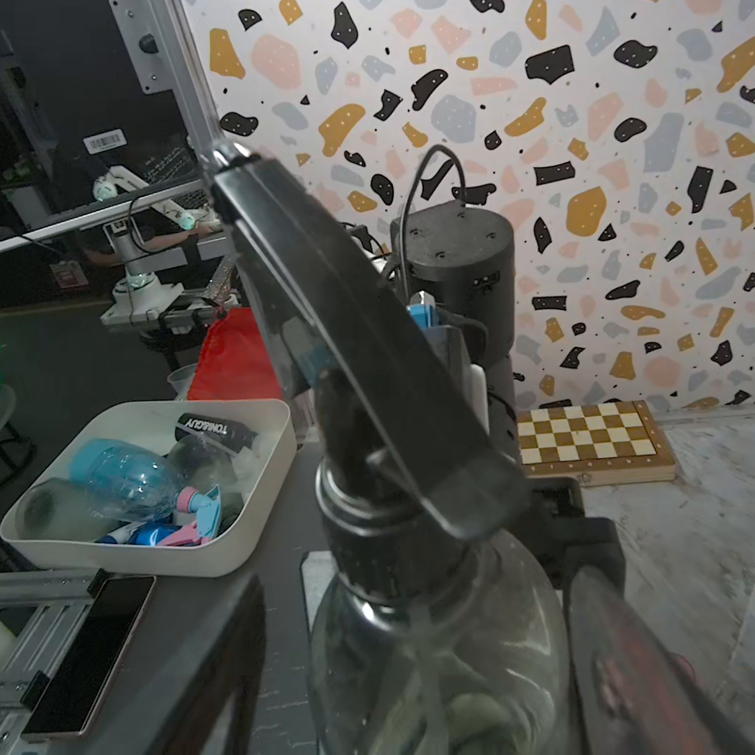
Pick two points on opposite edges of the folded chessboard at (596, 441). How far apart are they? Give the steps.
Real span ≈ 11.7 cm
Endpoints: (594, 405), (600, 485)
Apparent span = √((600 - 594)² + (485 - 405)²) = 80 px
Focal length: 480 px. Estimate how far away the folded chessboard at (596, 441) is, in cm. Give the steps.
Distance from the camera = focal length · real span / apparent span = 480 · 11.7 / 80 = 70.2 cm
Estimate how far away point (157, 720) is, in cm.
6.1
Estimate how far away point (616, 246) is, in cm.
69.2
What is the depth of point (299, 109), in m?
0.62
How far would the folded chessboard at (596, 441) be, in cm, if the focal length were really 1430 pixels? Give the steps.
Distance from the camera = focal length · real span / apparent span = 1430 · 11.7 / 80 = 209.1 cm
